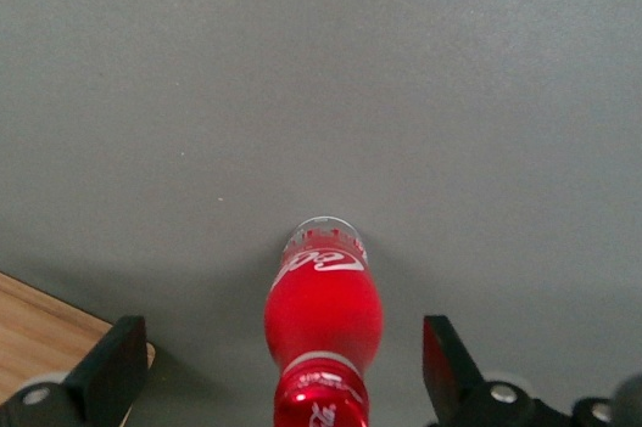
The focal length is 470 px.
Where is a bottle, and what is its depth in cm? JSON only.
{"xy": [323, 308], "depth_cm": 17.6}
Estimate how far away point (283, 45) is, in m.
0.302
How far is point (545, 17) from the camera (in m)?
0.298
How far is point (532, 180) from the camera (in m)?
0.307
